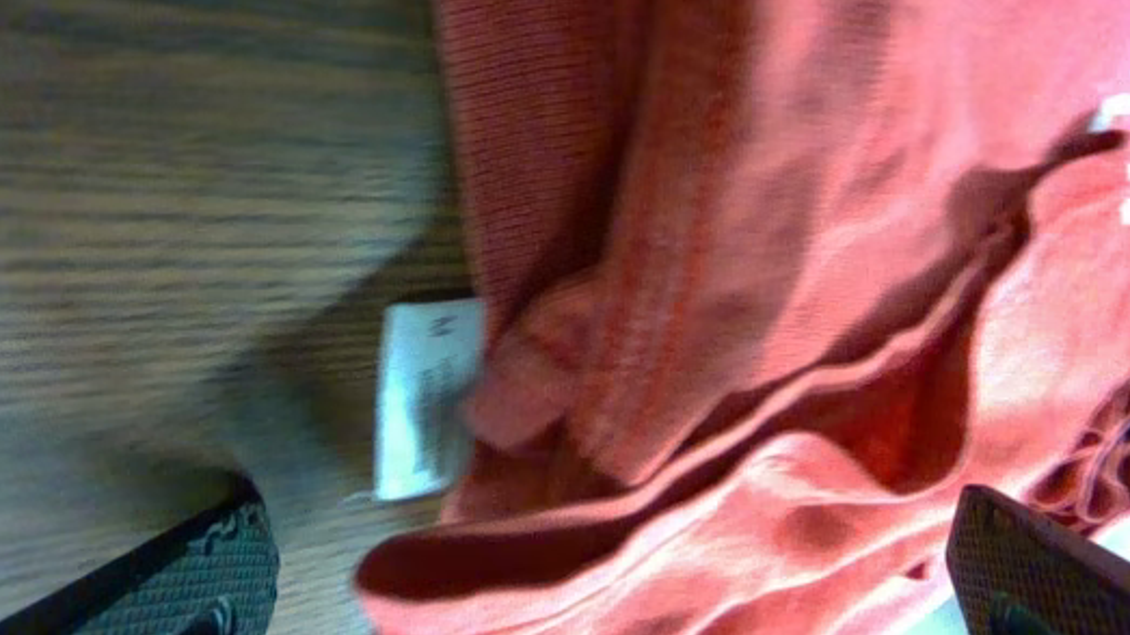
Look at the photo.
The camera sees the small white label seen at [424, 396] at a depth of ten centimetres.
